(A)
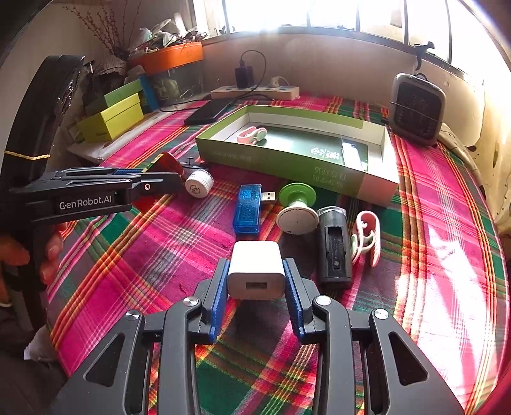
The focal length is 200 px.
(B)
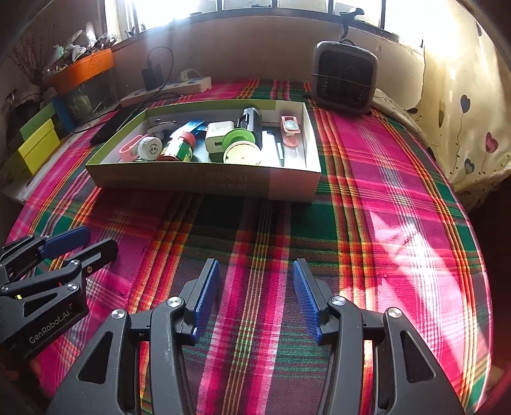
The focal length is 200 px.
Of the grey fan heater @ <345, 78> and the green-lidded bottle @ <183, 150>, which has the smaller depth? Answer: The green-lidded bottle.
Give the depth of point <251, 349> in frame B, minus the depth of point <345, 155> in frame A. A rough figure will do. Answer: -12 cm.
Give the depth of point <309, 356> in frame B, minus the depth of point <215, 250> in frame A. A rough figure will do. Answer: -7 cm.
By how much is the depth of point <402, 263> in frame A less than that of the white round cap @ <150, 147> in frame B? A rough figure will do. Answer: 6 cm.
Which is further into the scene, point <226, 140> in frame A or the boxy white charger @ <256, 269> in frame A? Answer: Point <226, 140> in frame A.
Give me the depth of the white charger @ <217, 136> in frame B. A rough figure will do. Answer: 19 cm.
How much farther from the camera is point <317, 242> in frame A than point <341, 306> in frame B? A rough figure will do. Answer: 8 cm.
